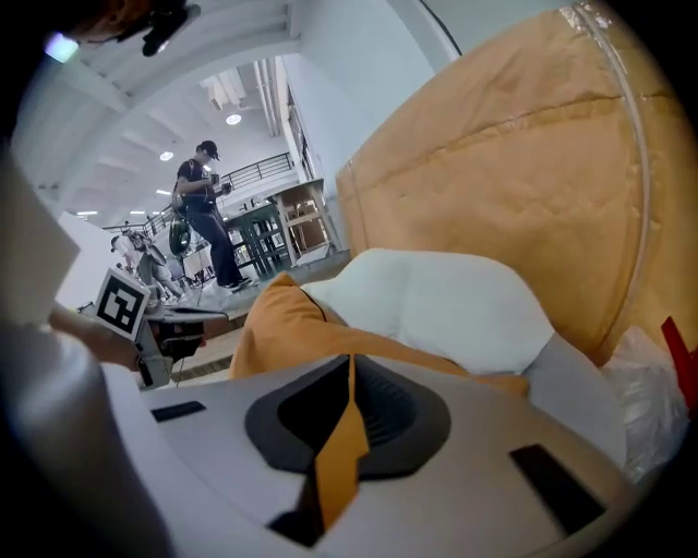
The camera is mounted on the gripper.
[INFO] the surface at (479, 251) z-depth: 42.6 centimeters
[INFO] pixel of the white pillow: (447, 305)
